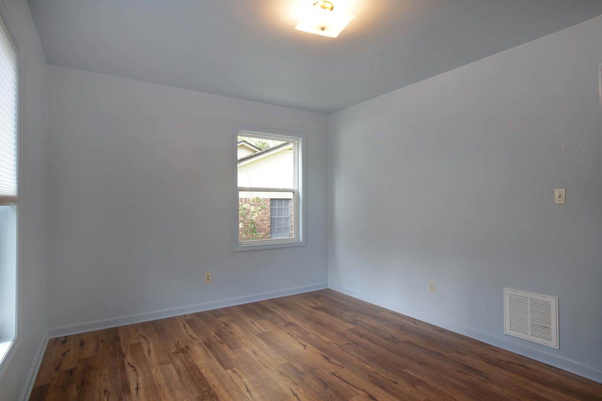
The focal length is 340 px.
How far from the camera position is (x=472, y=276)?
3.05 m

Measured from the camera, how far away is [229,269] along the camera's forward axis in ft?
13.1

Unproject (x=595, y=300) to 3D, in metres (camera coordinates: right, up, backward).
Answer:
(2.04, -0.69, -2.33)

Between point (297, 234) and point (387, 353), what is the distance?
218cm

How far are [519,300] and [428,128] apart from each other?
1769 millimetres

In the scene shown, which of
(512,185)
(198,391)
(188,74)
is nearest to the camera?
(198,391)

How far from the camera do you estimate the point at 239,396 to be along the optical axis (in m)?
2.14

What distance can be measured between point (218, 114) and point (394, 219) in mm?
2374

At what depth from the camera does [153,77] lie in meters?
3.37

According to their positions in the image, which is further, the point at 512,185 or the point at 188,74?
the point at 188,74

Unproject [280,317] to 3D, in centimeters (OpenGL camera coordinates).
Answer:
(-22, -125, -360)

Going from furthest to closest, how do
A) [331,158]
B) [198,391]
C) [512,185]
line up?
[331,158], [512,185], [198,391]

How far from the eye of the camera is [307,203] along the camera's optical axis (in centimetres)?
464

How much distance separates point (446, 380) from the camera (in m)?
2.32

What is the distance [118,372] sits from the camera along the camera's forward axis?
244cm

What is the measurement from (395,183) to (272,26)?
2.17 m

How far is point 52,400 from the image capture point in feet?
6.88

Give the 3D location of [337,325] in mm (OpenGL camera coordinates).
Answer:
(370, -1248, -3371)

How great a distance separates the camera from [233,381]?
233cm

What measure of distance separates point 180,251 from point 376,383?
7.86ft

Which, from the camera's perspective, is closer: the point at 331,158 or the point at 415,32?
the point at 415,32

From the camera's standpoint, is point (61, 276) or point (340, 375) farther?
point (61, 276)

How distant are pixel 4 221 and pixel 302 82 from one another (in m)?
2.70
